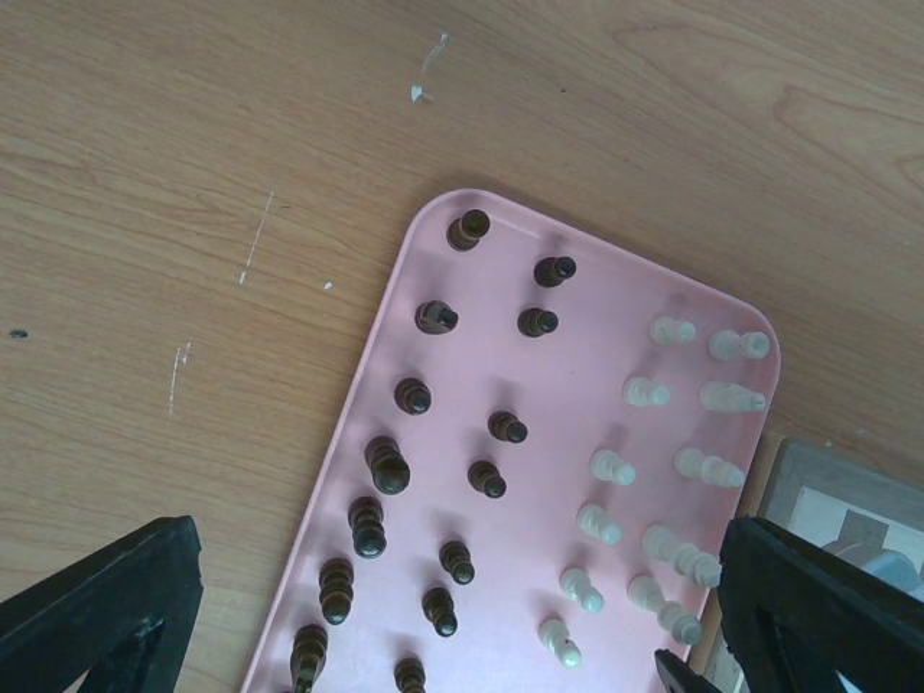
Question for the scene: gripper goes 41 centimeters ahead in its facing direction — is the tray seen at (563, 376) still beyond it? no
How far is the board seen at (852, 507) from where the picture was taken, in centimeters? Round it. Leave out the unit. 31
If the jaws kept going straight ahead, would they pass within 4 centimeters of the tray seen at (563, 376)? no
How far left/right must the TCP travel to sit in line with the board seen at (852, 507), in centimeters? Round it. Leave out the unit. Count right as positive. +22
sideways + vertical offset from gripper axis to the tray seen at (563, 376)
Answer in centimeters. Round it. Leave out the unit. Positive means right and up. [+6, -7]
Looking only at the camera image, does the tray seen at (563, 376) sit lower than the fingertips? no
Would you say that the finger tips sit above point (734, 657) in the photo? yes
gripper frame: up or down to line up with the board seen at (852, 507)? down
